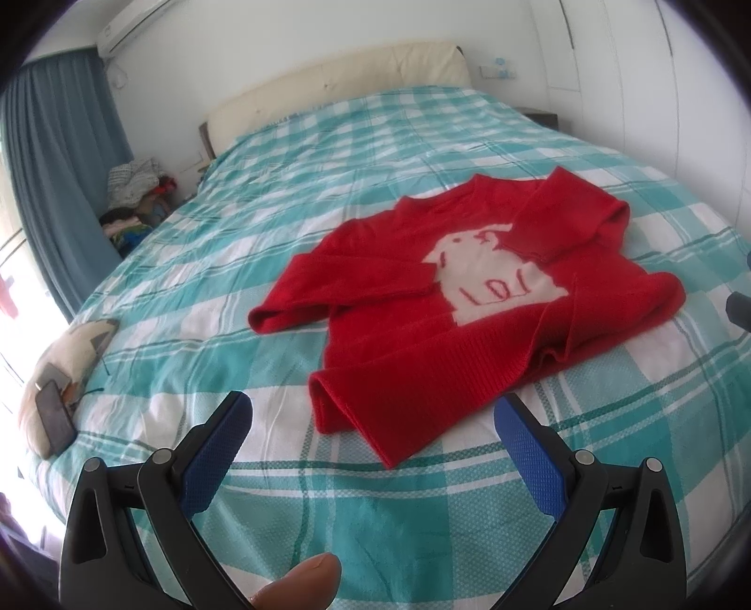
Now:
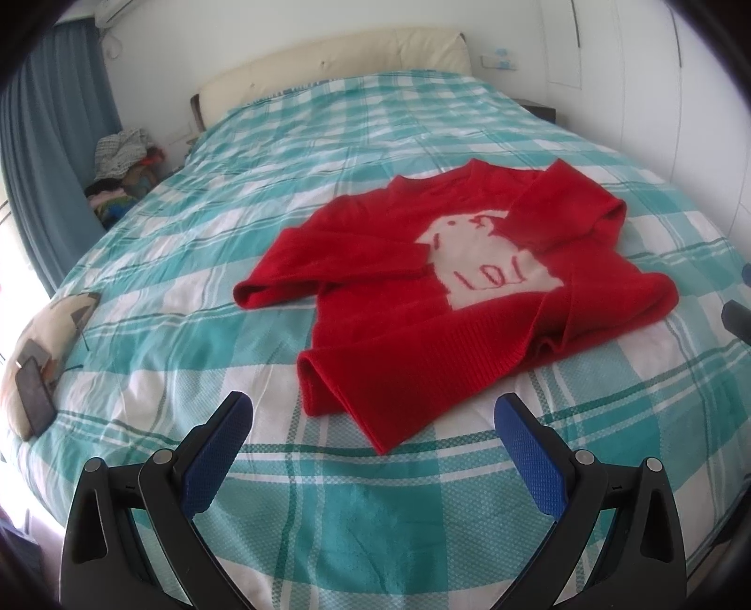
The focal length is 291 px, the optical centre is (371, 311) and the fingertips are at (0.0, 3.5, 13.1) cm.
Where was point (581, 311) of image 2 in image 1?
[583, 319]
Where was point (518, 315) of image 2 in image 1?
[521, 327]
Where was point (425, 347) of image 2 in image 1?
[430, 364]
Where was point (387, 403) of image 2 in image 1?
[394, 419]
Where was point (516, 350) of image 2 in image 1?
[519, 362]
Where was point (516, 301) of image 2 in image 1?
[519, 313]
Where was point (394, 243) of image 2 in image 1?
[401, 263]
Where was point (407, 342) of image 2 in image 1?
[412, 359]
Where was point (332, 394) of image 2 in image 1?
[341, 412]
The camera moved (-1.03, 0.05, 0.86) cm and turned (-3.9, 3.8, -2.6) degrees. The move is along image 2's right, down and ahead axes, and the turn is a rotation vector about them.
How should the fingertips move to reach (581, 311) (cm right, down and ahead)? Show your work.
Same point in image 1: (583, 319)
Lens distortion: large, but it has little effect on this depth
Without the rotation = (583, 319) rotated by (3.9, -3.8, 2.6) degrees = (555, 308)
Parallax in x = 555 - 581 = -26 px
Pixels from centre = 555 - 371 = 184 px
Depth = (focal length * move right - pixels from centre * move ahead) / parallax = (291 * (-1.03) - 184 * 0.86) / (-26) = (-299.73 - 158.24) / (-26) = -457.97 / (-26) = 17.6 cm
Right of the camera ~ 15.8 cm
Down from the camera ~ 0.0 cm
From the fingertips = (right, down, depth) - fingertips = (15.8, 0.0, 17.6) - (0.0, 3.5, 13.1) = (15.8, -3.5, 4.5) cm
Between the fingers? no
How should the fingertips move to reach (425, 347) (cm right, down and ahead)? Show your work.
Same point in image 1: (430, 364)
Lens distortion: small
Without the rotation = (430, 364) rotated by (3.9, -3.8, 2.6) degrees = (408, 345)
Parallax in x = 408 - 425 = -17 px
Pixels from centre = 408 - 371 = 37 px
Depth = (focal length * move right - pixels from centre * move ahead) / parallax = (291 * (-1.03) - 37 * 0.86) / (-17) = (-299.73 - 31.82) / (-17) = -331.55 / (-17) = 19.5 cm
Right of the camera = (x - centre x) * depth / focal length = (425 - 371) * 19.5 / 291 = 3.6 cm
Down from the camera = (y - centre y) * depth / focal length = (347 - 311) * 19.5 / 291 = 2.4 cm
From the fingertips = (right, down, depth) - fingertips = (3.6, 2.4, 19.5) - (0.0, 3.5, 13.1) = (3.6, -1.1, 6.4) cm
Between the fingers? no
